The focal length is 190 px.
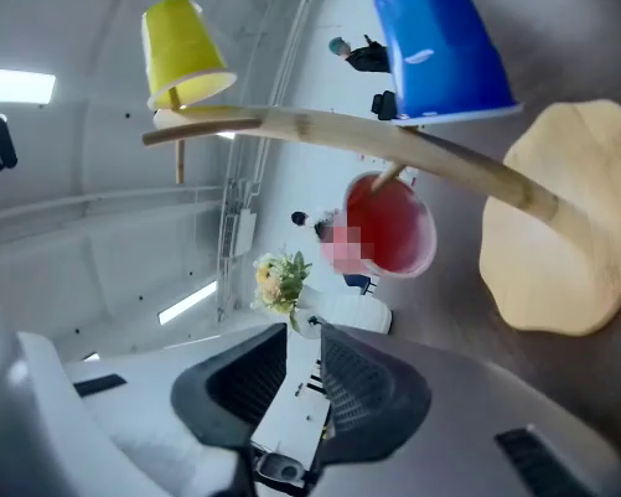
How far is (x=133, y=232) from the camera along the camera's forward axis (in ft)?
5.94

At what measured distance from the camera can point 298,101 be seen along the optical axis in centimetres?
273.0

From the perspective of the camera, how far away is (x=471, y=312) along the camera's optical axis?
0.14 m

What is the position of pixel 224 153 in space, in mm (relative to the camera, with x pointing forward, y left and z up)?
(2918, 1550, 1700)

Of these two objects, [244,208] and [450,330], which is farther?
[244,208]

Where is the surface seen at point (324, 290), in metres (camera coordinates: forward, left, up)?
(3.679, -0.269, -0.838)

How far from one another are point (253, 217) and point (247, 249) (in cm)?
65.2

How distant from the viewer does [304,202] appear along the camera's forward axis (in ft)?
10.79

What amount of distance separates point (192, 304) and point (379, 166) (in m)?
3.54

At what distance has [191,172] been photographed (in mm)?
2451

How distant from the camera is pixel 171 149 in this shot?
6.577 ft

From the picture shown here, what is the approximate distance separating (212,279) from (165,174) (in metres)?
2.23

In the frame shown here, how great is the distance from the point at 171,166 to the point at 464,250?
309.4 cm

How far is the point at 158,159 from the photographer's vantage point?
1.88 meters

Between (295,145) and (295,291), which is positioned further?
(295,145)

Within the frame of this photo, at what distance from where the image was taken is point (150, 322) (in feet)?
7.32

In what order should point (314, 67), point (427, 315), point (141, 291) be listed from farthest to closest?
point (314, 67), point (141, 291), point (427, 315)

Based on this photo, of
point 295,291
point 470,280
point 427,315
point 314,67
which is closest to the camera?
point 470,280

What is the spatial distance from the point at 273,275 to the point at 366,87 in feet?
11.24

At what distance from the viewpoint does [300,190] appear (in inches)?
127.55

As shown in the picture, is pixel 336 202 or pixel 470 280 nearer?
pixel 470 280

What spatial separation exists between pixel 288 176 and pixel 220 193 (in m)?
1.31

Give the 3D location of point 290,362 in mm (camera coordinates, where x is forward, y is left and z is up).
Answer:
(3408, 377, -2243)
